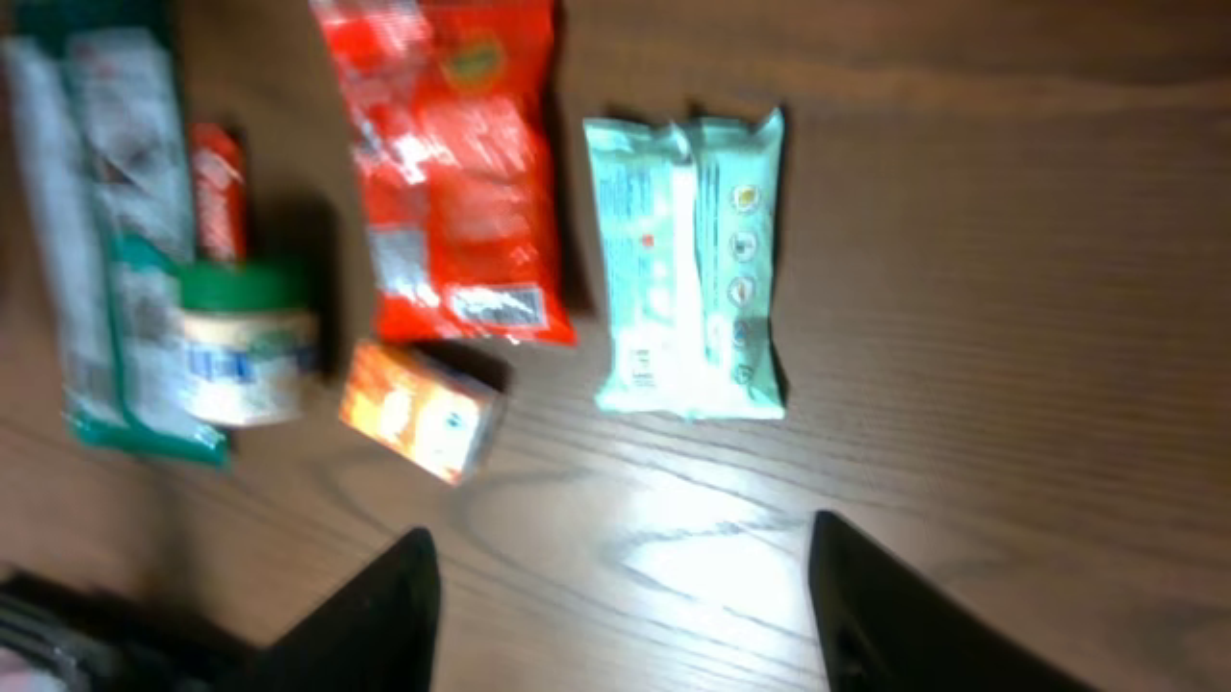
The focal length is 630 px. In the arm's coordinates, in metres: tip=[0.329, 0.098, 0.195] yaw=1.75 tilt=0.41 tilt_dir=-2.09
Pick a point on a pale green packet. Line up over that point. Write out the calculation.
Pale green packet: at (685, 175)
Where the gripper would land: (750, 358)
Gap right in the picture: about -0.028 m
Gap up in the picture: about 0.075 m
Picture right, in the arm's axes = (cos(yaw), sin(yaw)) = (cos(1.75), sin(1.75)) = (-0.178, 0.984)
Picture up, in the arm's axes = (-sin(yaw), cos(yaw)) = (-0.984, -0.178)
Move = gap right * picture right + gap up * picture up = -0.028 * (-0.178, 0.984) + 0.075 * (-0.984, -0.178) = (-0.069, -0.041) m
Goal = tip + move = (0.329, 0.098) + (-0.069, -0.041) = (0.260, 0.057) m
Distance to move = sqrt((-0.069)^2 + (-0.041)^2) = 0.080 m
Already lined up (within 0.02 m)? 0.080 >= 0.02, so no
